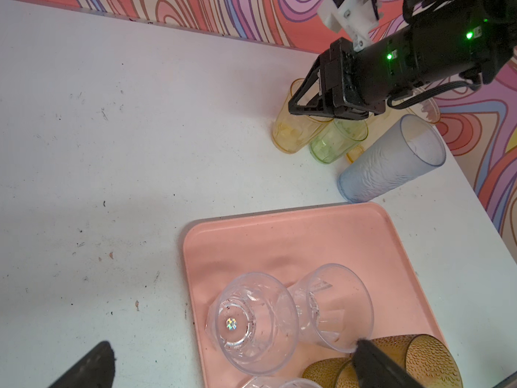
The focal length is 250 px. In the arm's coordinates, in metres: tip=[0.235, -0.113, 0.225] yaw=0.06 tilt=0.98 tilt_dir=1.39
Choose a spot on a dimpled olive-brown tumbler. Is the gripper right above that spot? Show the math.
Dimpled olive-brown tumbler: at (421, 355)
Spot straight below the gripper: (170, 351)
Gap right in the image ≈ 0.247 m
Gap up in the image ≈ -0.004 m
Image right, in the arm's axes = (cos(yaw), sin(yaw)) = (cos(0.06), sin(0.06)) = (0.998, 0.060)
Image up, in the arm's axes = (-sin(yaw), cos(yaw)) = (-0.060, 0.998)
Move = gap right × image right + gap up × image up = 0.247 × (0.998, 0.060) + (-0.004) × (-0.060, 0.998) = (0.247, 0.011) m
Goal = tip + move = (0.235, -0.113) + (0.247, 0.011) = (0.482, -0.102) m
Distance to move = √(0.247² + 0.011²) = 0.247 m
Lined up (within 0.02 m)? 0.247 ≥ 0.02, so no
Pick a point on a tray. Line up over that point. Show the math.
Tray: at (282, 245)
Spot straight below the gripper: (170, 351)
Gap right in the image ≈ 0.148 m
Gap up in the image ≈ 0.131 m
Image right, in the arm's axes = (cos(yaw), sin(yaw)) = (cos(0.06), sin(0.06)) = (0.998, 0.060)
Image up, in the arm's axes = (-sin(yaw), cos(yaw)) = (-0.060, 0.998)
Move = gap right × image right + gap up × image up = 0.148 × (0.998, 0.060) + 0.131 × (-0.060, 0.998) = (0.140, 0.140) m
Goal = tip + move = (0.235, -0.113) + (0.140, 0.140) = (0.375, 0.027) m
Distance to move = √(0.140² + 0.140²) = 0.198 m
Lined up before the move (within 0.02 m)? 0.198 ≥ 0.02, so no
